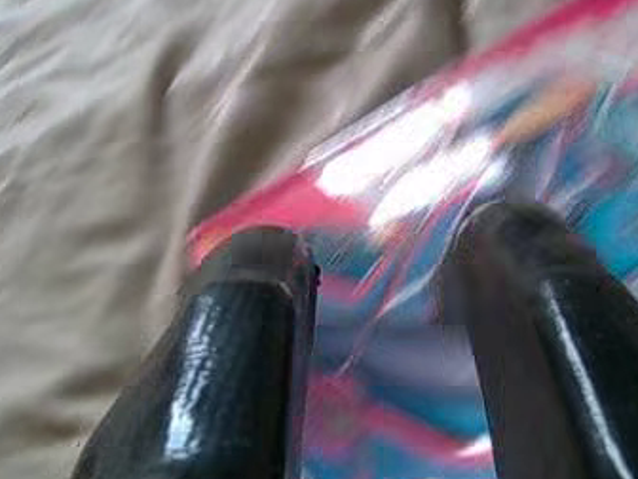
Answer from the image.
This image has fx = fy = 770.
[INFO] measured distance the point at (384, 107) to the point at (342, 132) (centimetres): 1.8
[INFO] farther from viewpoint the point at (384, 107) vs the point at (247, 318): point at (384, 107)
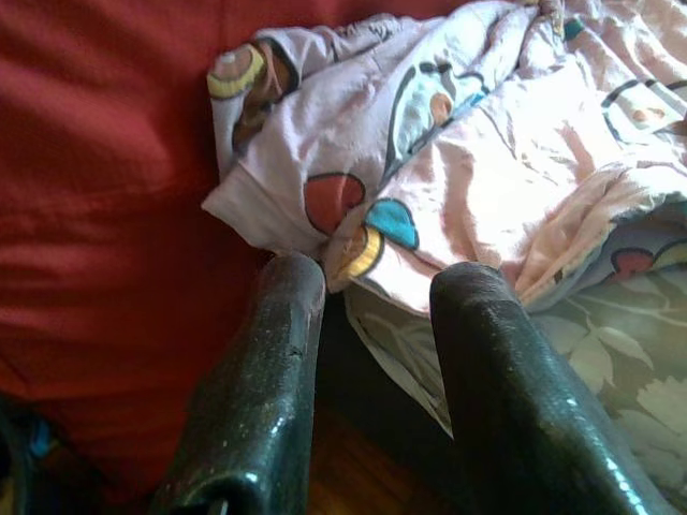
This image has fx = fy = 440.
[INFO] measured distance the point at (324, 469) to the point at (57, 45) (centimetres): 59.7
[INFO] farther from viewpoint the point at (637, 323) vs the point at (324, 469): point at (324, 469)
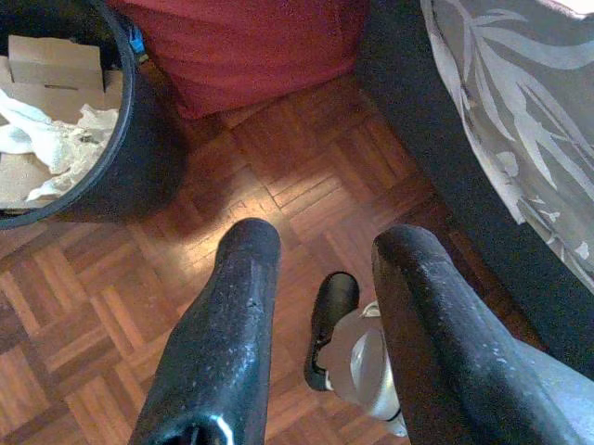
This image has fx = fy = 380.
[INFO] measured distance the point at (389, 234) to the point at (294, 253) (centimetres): 54.3
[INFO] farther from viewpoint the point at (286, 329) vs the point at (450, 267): point at (286, 329)
